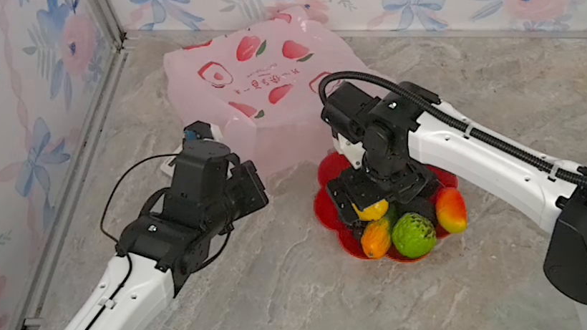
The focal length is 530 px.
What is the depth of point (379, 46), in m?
1.234
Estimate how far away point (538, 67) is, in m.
1.193
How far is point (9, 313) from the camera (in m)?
0.883
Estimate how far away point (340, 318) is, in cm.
84.7
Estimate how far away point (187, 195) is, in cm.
61.5
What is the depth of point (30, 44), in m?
0.955
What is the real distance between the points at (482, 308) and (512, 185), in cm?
40.3
